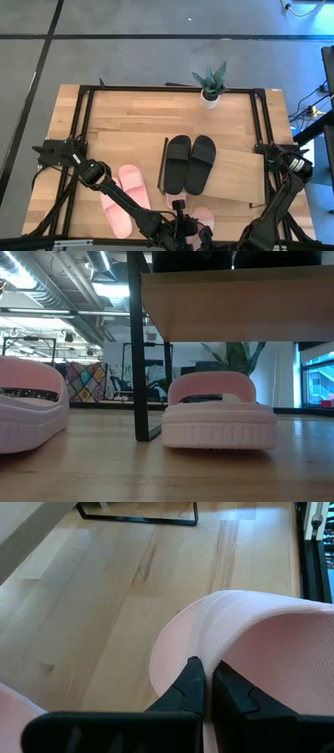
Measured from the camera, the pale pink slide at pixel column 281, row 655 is 5.1 inches away.
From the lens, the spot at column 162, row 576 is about 10.4 inches away.
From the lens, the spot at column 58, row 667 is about 9.1 inches away.
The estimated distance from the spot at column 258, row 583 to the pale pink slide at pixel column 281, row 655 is 4.8 inches.
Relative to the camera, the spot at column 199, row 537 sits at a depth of 11.3 inches.
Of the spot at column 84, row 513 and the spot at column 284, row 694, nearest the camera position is the spot at column 284, row 694.
